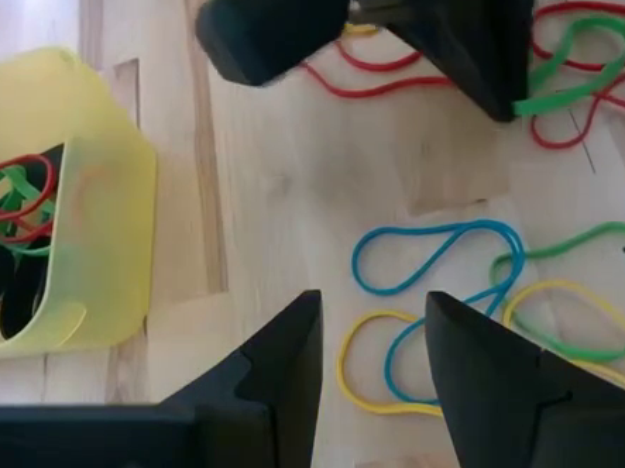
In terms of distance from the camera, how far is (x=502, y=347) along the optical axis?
7.4 centimetres

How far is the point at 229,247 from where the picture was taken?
0.218 meters

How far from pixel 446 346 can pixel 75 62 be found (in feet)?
0.599

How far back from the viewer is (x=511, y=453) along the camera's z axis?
2.57 inches

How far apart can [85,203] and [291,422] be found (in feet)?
0.483

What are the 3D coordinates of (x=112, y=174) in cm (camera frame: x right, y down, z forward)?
(-8.7, -2.6, 20.3)

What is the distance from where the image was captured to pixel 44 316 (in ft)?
0.513

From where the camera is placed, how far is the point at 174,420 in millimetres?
35

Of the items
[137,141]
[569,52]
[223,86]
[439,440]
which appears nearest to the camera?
[439,440]

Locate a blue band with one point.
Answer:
(422, 248)

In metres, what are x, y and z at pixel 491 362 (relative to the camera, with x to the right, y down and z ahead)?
(0.028, 0.020, 0.070)

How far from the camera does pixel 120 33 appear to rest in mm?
286

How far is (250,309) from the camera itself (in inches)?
8.10

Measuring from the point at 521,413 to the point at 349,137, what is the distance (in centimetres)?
17.2

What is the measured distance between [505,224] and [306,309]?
0.376ft

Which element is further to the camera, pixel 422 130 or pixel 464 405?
pixel 422 130

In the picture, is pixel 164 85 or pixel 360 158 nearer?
pixel 360 158

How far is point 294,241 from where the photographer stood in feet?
0.689
